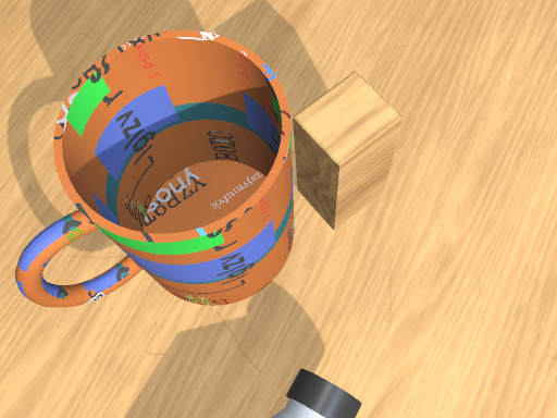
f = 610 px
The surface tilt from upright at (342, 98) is 90 deg.
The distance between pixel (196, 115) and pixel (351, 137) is 3.2 inches.
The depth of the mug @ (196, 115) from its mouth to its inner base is 4.1 inches.
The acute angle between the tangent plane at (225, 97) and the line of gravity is 1 deg.
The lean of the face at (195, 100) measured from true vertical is 1 deg.
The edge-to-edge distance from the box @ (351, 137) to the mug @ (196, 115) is 0.2 inches.
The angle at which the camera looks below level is 69 deg.
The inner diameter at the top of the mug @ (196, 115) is 3.2 inches.
